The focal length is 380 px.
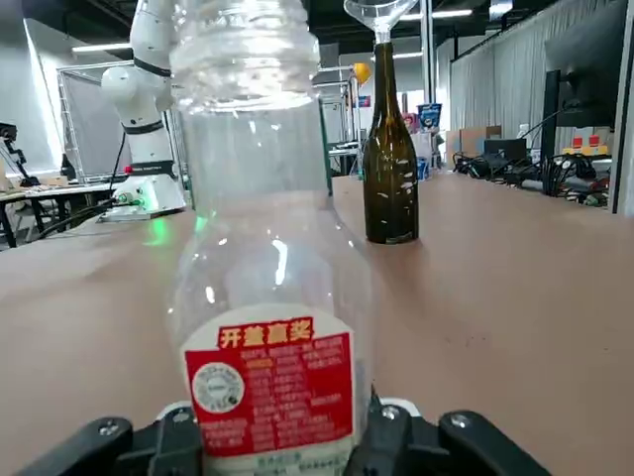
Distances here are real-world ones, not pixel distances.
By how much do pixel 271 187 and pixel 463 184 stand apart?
45.63 inches

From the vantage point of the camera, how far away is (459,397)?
9.49 inches

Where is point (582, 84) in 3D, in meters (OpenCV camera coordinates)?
(0.807, -0.472, 1.160)

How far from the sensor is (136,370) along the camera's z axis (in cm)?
30.4

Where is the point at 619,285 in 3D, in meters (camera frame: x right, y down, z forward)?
(0.299, 0.045, 0.378)

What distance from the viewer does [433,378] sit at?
0.860ft

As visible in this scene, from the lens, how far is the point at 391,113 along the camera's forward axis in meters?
0.574

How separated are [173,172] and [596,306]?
1.040 meters

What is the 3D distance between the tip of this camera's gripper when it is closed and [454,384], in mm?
145

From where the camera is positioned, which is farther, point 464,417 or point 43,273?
point 43,273

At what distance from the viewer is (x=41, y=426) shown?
0.816 ft

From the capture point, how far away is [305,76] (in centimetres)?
9.8

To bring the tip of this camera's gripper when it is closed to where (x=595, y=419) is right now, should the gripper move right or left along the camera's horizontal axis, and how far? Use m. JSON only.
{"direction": "right", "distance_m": 0.164}

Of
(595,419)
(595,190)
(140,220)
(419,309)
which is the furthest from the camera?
(140,220)

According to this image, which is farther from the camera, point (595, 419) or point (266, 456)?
point (595, 419)

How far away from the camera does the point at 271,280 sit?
87 mm

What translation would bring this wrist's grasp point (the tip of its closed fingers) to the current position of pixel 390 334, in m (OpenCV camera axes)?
(0.070, 0.026, 0.169)

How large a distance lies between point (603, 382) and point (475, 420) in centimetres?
21.1

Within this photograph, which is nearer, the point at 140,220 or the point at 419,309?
the point at 419,309

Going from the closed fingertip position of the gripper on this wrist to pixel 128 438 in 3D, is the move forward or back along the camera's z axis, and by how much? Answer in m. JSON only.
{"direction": "back", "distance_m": 0.062}

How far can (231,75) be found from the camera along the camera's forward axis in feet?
0.302

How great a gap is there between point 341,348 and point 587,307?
348mm

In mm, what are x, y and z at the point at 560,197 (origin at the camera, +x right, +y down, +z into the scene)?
(525, -91, 827)

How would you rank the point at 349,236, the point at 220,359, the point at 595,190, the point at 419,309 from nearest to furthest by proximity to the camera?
1. the point at 220,359
2. the point at 349,236
3. the point at 419,309
4. the point at 595,190

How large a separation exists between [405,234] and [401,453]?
521 millimetres

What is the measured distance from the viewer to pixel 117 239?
0.827 meters

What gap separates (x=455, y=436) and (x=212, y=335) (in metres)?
0.061
